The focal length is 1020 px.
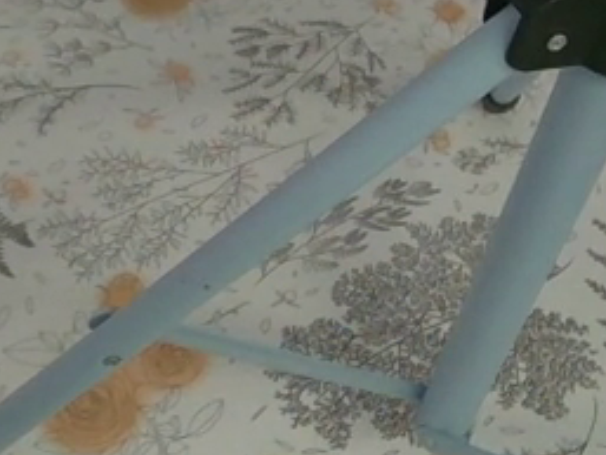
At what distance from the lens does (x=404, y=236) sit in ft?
1.66

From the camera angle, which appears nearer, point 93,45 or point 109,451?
point 109,451

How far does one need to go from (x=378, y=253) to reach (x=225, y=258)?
224 millimetres

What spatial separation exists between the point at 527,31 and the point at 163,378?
261 millimetres

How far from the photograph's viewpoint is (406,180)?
0.53 meters

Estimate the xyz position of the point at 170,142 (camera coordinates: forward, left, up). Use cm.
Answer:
(52.4, 6.9, 4.4)

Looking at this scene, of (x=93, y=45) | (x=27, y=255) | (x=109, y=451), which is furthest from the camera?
(x=93, y=45)

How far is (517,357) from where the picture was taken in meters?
0.47

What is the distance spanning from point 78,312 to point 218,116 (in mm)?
139

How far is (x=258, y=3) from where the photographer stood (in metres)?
0.60

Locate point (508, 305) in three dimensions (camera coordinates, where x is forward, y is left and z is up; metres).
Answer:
(0.331, -0.061, -0.023)

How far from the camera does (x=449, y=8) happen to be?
0.62 meters

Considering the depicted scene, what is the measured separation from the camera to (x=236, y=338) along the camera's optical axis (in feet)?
1.50

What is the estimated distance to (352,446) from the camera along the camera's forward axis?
0.43 meters

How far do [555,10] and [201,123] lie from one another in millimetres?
327

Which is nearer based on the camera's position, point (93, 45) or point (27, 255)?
point (27, 255)

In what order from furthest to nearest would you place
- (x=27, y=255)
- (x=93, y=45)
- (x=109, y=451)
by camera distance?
(x=93, y=45), (x=27, y=255), (x=109, y=451)

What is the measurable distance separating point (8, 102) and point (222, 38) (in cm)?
12.8

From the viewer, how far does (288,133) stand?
1.760 feet

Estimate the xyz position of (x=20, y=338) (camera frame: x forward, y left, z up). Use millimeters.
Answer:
(443, 124, -49)

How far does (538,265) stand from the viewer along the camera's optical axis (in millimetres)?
314

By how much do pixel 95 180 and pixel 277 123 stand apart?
0.335 ft
